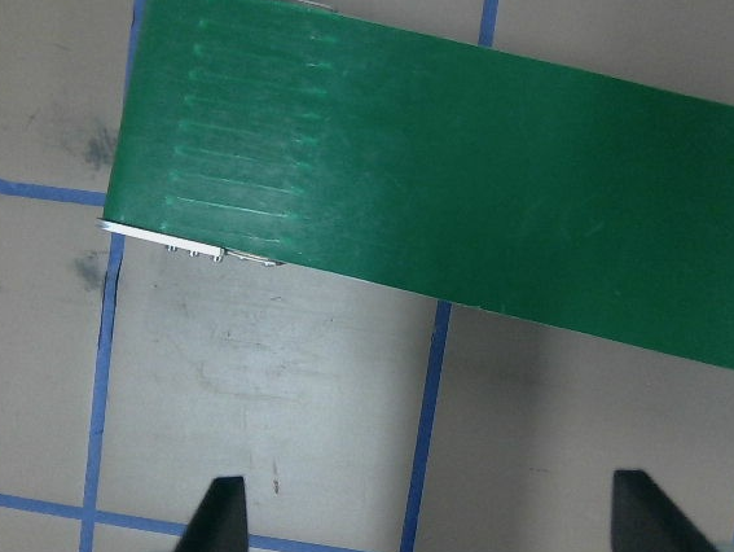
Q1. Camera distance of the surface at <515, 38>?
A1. About 414 millimeters.

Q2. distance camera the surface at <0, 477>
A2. About 464 millimeters.

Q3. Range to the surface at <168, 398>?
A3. About 451 millimeters.

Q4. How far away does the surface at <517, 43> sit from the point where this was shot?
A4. About 414 millimeters.

